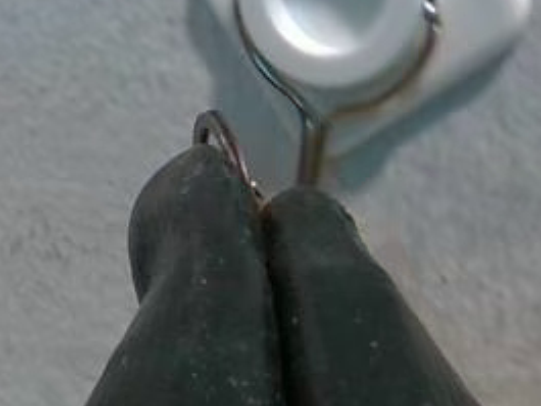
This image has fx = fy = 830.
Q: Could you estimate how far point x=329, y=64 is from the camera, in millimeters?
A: Somewhere near 122 mm.
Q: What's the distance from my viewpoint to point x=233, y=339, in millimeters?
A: The camera is 66 mm from point x=233, y=339.
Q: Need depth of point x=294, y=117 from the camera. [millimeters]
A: About 133 mm from the camera.
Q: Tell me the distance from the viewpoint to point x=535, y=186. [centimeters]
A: Roughly 11.9 cm.
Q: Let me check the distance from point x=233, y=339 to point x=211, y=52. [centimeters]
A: Best guess: 8.2 cm.
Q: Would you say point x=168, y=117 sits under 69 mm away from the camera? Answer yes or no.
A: no
